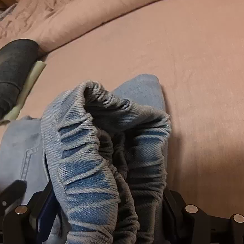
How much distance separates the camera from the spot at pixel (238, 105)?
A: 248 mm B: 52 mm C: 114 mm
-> C
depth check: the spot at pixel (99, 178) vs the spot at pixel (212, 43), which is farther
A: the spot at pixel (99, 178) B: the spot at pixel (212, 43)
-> B
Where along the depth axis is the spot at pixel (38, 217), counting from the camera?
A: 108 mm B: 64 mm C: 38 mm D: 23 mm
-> B
